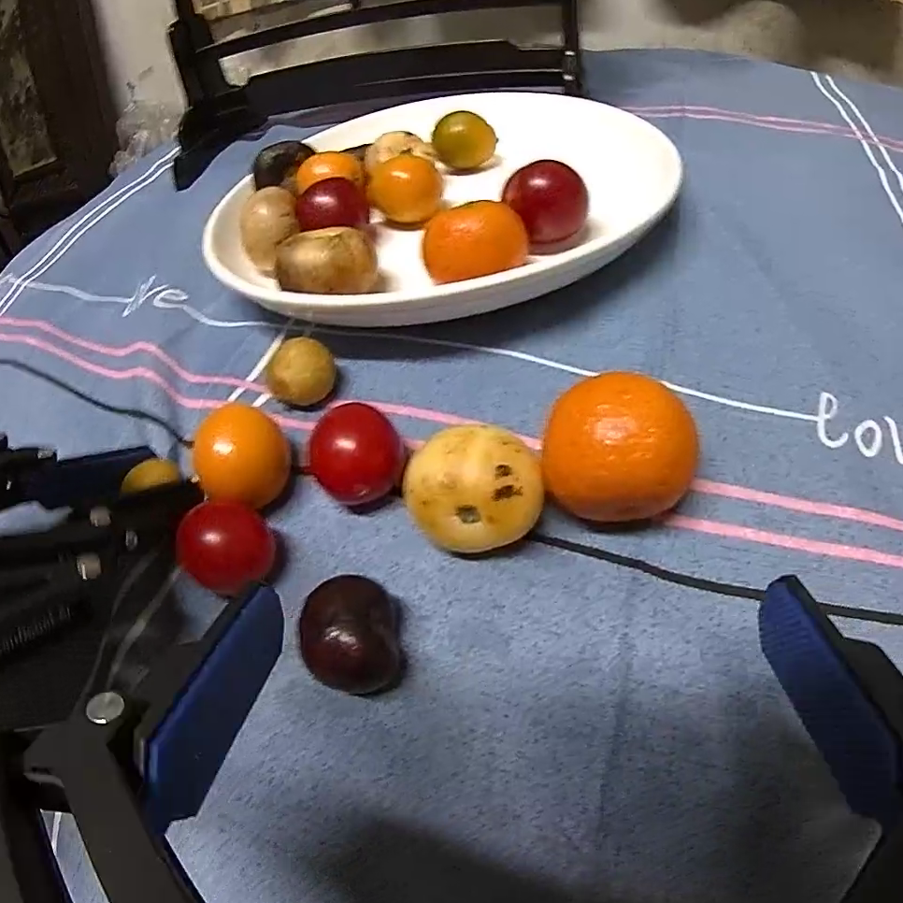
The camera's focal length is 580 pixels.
The distance separating the stemmed brownish fruit at (347, 622) and the white plate at (627, 166) is roughly 0.268 m.
In reality, the orange at (617, 437) is 0.043 m wide.
The width of the red fruit at (357, 453) is 0.032 m.
Looking at the stemmed brownish fruit at (347, 622) and the red fruit at (357, 453), the camera sits closer to the stemmed brownish fruit.
From the lens, the white plate at (627, 166) is about 0.292 m away.
